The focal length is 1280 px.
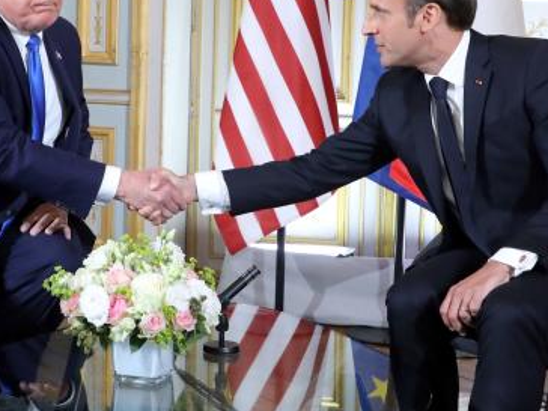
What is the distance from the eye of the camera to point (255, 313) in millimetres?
2980

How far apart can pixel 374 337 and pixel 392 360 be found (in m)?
2.02

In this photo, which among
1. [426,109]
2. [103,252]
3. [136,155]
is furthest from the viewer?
[136,155]

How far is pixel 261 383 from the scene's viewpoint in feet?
7.80

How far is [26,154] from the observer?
2991mm

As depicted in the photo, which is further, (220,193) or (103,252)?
(220,193)

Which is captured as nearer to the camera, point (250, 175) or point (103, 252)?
point (103, 252)

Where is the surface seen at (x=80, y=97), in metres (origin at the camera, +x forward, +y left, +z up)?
(3.38, 0.51, 0.29)

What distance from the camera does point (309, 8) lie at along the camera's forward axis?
14.1 ft

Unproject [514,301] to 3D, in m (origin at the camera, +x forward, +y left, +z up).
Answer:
(2.49, -0.46, -0.19)

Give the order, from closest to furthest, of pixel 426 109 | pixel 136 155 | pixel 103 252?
pixel 103 252
pixel 426 109
pixel 136 155

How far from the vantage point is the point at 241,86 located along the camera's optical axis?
4.32 m

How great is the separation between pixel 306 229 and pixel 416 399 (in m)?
2.55

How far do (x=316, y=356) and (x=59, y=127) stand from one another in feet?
3.57

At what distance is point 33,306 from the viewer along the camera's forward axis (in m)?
3.11

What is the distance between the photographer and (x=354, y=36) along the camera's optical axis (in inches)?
191

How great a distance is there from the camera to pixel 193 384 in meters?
2.36

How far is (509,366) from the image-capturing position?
2.42m

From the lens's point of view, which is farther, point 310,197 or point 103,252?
point 310,197

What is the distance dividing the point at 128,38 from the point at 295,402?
290 centimetres

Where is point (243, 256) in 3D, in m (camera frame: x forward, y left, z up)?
(5.09, 0.12, -0.20)

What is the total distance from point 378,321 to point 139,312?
264 centimetres

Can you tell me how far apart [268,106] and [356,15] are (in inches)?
28.7
